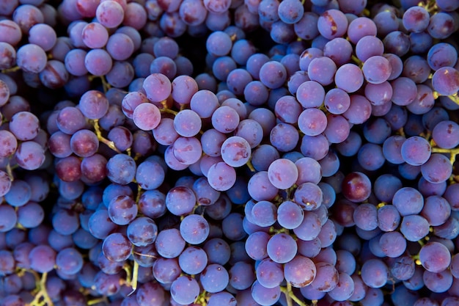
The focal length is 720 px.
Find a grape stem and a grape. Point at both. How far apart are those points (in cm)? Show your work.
Grape stem: at (132, 276), depth: about 40.4 cm
Grape: at (281, 248), depth: about 35.5 cm
Gap across the image: about 8.4 cm
Depth gap = 40.4 - 35.5 = 4.9 cm
Straight-line distance = sqrt(gap across the image^2 + depth gap^2) = sqrt(8.4^2 + 4.9^2) = 9.7 cm
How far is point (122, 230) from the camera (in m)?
0.385
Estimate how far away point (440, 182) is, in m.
0.378
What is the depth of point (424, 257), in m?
0.375
